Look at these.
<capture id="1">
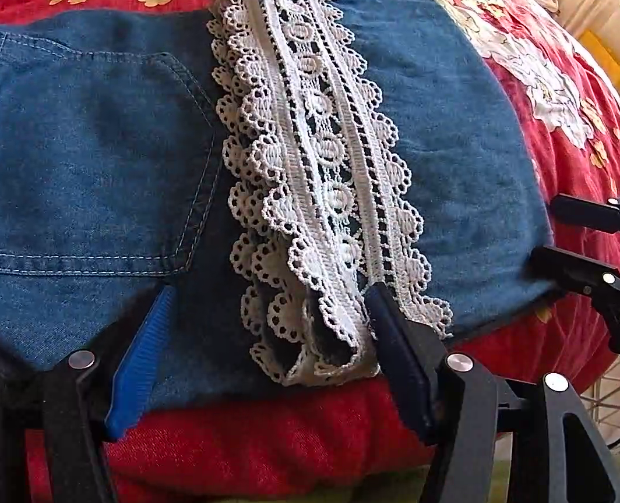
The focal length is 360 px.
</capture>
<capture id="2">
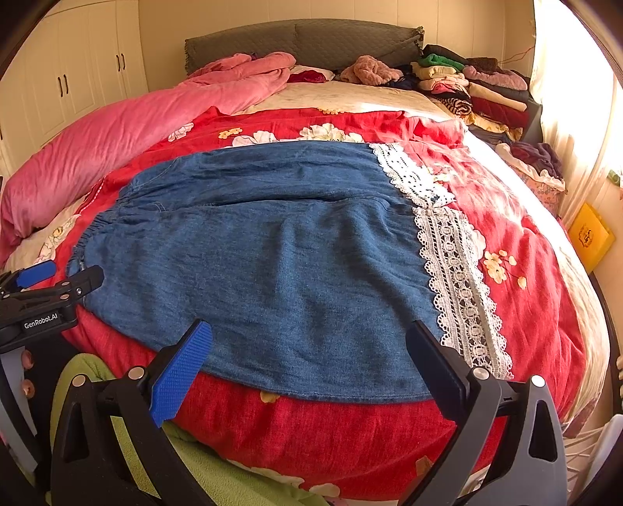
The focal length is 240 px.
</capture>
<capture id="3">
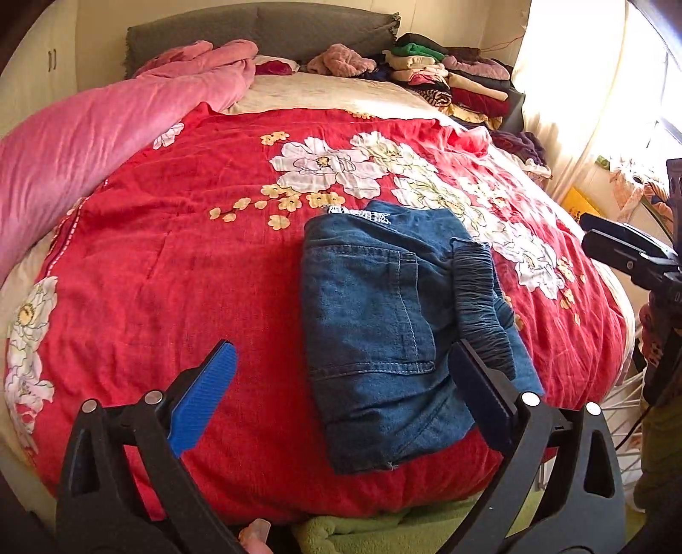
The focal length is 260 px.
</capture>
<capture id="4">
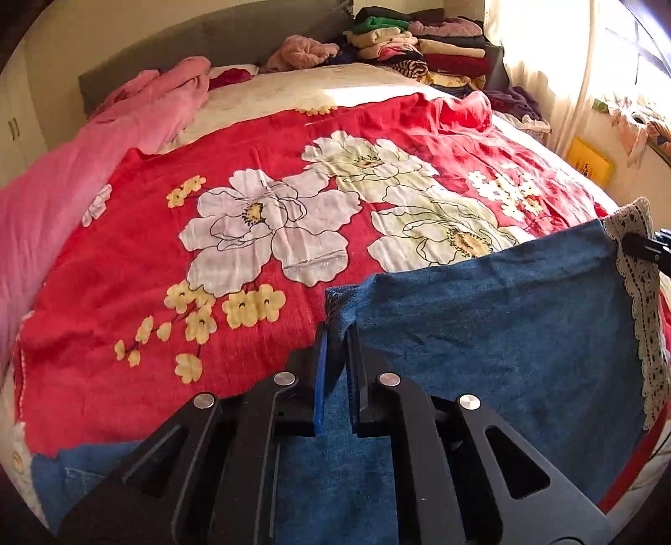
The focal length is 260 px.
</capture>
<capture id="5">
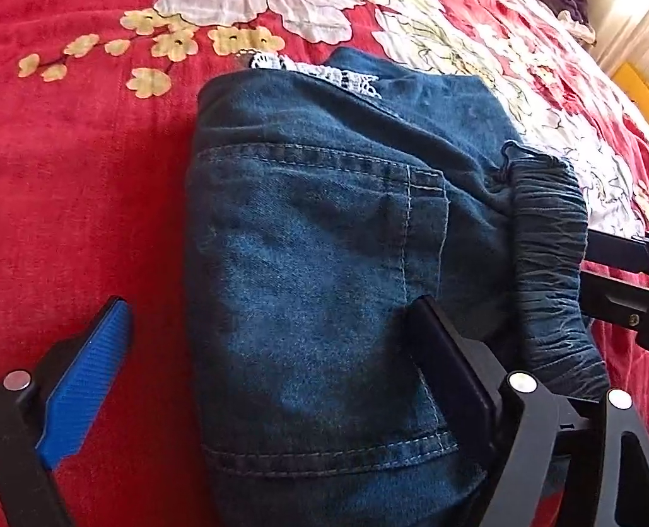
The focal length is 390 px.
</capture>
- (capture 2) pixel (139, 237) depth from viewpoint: 9.3 inches
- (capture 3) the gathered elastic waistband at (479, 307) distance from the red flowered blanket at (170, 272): 10.2 inches
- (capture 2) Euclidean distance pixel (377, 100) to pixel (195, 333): 45.3 inches
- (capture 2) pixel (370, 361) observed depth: 6.2 inches
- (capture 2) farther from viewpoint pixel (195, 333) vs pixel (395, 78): pixel (395, 78)
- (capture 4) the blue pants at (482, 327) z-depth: 5.1 inches
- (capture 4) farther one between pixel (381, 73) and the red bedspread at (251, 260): pixel (381, 73)
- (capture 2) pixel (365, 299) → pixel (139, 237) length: 10.3 inches
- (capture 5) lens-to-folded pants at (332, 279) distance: 4.4 inches
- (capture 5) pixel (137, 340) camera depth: 4.5 inches
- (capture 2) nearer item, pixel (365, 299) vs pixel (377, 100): pixel (365, 299)
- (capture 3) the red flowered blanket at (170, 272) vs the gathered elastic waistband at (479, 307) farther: the red flowered blanket
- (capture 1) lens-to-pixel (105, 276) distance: 3.8 inches
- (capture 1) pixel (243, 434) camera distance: 4.2 inches
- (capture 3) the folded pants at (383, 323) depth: 6.4 inches
